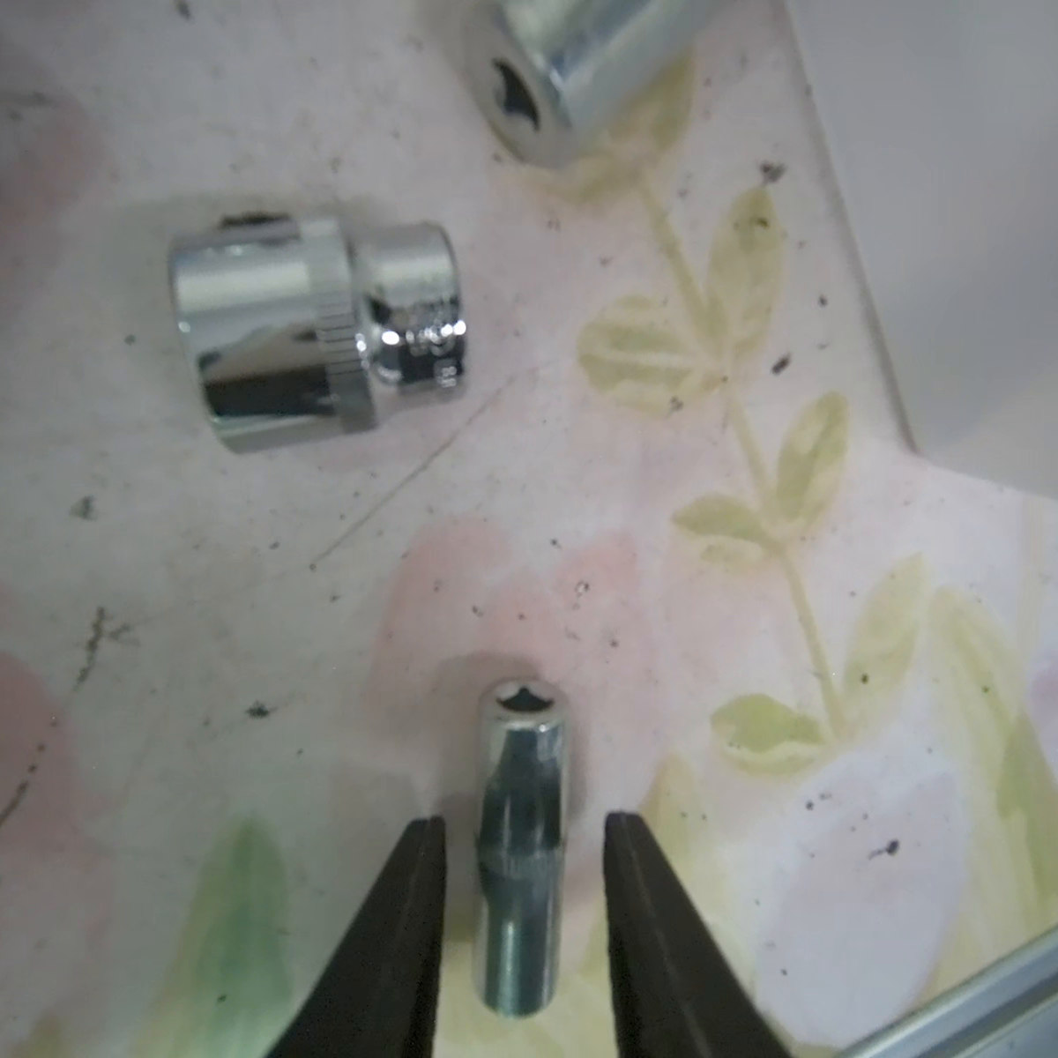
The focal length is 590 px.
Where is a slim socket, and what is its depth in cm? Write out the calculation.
Pixel: (519, 861)
Edge pixels: (476, 847), (565, 851)
Size in the image = √((565 − 476)² + (851 − 847)²) = 89 px
Actual size ≈ 1.4 cm
Depth = focal length × actual size / size in the image = 590 × 1.4 / 89 = 9.3 cm
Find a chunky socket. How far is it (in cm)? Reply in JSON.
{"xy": [321, 331], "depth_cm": 6.3}
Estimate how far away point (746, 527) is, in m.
0.107
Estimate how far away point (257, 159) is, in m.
0.079
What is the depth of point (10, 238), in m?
0.073
